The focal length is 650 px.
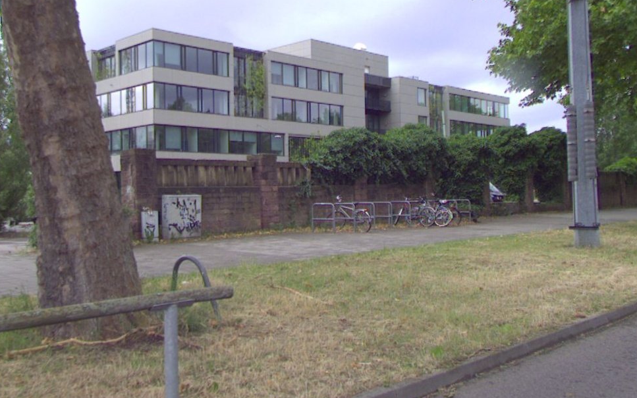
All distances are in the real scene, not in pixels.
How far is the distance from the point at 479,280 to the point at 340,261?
3.16m

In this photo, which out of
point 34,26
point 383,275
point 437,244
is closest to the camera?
point 34,26

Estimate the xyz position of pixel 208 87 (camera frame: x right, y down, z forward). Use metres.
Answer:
(-10.78, -10.51, 62.81)

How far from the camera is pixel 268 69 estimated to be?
2718 inches

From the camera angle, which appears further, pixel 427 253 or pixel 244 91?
pixel 244 91

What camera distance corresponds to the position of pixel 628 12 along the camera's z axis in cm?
1737

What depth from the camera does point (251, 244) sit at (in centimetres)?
1610

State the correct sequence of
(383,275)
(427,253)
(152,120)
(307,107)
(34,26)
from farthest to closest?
(307,107) > (152,120) > (427,253) > (383,275) > (34,26)

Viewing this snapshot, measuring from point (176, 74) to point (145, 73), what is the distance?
3.05 metres

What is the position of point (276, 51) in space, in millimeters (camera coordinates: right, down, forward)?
(-4594, -15326, 70027)

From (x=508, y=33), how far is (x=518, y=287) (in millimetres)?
16841

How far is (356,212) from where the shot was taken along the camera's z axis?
20599mm

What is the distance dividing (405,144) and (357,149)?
2.95 m

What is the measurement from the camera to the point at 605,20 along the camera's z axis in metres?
18.2

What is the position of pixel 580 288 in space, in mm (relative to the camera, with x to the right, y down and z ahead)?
(3372, 1115, 9154)

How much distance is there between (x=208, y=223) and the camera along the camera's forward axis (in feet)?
61.3

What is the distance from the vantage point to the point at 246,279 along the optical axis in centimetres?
995

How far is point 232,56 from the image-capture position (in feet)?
214

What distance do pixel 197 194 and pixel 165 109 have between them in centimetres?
4301

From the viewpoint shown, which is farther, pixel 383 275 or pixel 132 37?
pixel 132 37

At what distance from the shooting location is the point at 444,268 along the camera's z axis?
1143 cm

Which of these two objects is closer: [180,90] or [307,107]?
[180,90]

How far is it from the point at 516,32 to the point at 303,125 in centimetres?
5142
